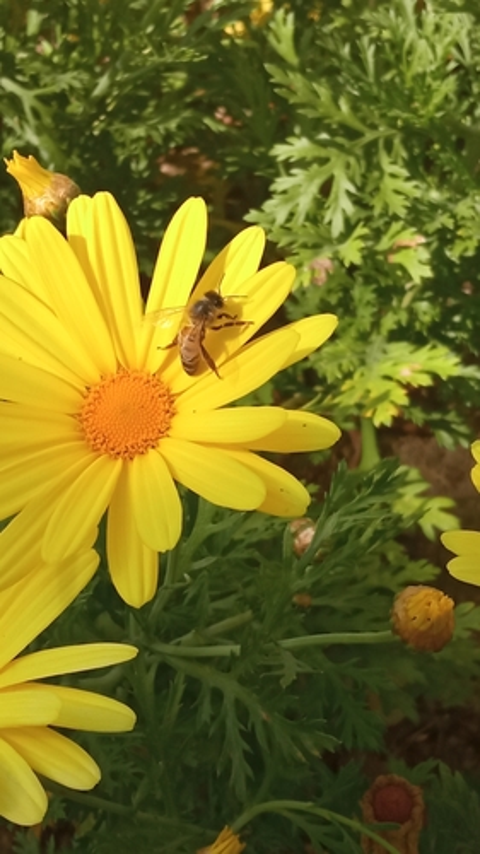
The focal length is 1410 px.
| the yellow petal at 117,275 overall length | 0.028 meters. |
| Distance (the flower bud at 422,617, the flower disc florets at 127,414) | 0.058 meters. |
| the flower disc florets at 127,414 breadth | 0.015 meters. |
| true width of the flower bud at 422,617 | 0.011 meters. |
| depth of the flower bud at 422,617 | 0.226 meters. |
